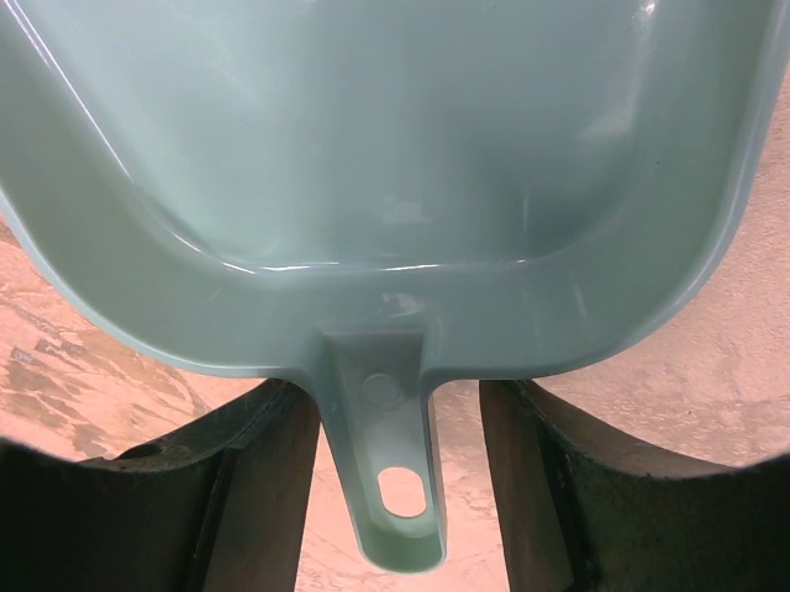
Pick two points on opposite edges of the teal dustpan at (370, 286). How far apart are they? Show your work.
Physical size ≈ 13.1 cm
Endpoints: (57, 286), (699, 286)
Size in pixels = 699 − 57 = 642 px
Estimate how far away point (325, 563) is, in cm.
28.9
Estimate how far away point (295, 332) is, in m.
0.119
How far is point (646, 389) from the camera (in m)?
0.150
